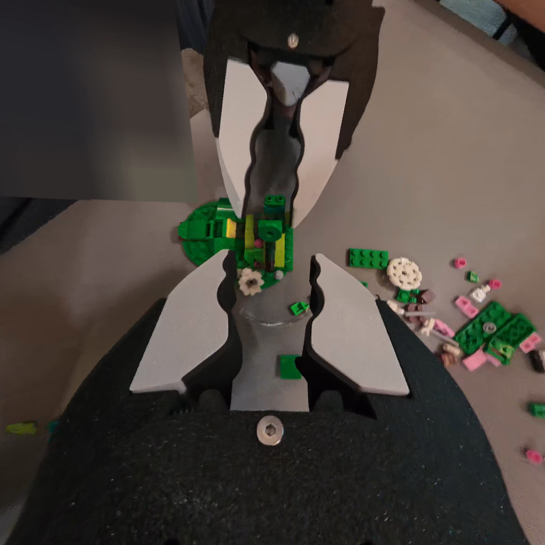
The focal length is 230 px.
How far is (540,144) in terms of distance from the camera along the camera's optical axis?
218mm

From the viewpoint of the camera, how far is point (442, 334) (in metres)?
0.18

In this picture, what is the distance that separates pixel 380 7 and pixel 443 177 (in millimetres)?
148

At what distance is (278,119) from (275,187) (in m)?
0.07

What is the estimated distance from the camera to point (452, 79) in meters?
0.23

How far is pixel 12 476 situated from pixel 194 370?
0.746ft

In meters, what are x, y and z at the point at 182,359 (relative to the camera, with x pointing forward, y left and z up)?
(0.068, 0.027, -0.026)

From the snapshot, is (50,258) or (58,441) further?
(50,258)

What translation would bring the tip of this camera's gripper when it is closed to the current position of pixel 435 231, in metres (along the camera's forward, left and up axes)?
(0.058, -0.143, 0.026)

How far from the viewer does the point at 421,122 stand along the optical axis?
8.86 inches

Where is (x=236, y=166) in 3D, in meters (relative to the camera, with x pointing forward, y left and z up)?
(0.155, 0.024, 0.072)

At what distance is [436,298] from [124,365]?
0.711 ft

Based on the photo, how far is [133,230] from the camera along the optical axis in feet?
0.67

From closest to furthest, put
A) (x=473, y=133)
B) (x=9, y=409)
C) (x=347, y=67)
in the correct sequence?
(x=347, y=67) < (x=9, y=409) < (x=473, y=133)

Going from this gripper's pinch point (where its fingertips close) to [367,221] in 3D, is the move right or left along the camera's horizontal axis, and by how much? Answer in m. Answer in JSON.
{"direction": "right", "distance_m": 0.084}

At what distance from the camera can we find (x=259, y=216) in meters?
0.21

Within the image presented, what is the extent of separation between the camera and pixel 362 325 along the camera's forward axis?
0.08 meters

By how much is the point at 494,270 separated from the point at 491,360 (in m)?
0.07

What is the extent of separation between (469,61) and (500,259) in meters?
0.22

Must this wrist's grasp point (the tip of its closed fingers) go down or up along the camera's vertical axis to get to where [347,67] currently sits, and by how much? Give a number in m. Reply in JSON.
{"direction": "up", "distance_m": 0.106}

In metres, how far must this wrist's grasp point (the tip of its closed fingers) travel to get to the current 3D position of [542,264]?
0.23

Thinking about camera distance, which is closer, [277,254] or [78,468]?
[78,468]

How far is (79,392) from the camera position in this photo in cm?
6.0

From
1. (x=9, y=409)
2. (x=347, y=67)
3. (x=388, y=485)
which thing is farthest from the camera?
(x=9, y=409)

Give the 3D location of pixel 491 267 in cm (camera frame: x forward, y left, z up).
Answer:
(19.3, -18.5, 0.4)

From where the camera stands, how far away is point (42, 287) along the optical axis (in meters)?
0.19

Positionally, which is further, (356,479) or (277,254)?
(277,254)
